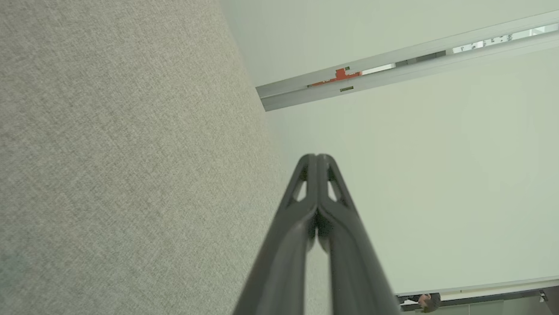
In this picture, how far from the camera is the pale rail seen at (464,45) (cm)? 64.5
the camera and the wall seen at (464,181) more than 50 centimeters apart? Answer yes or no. yes
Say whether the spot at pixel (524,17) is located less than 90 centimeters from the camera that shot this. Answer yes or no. yes
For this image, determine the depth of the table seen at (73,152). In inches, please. 6.8
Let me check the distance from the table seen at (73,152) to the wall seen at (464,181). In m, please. 0.976
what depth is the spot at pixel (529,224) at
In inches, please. 36.1
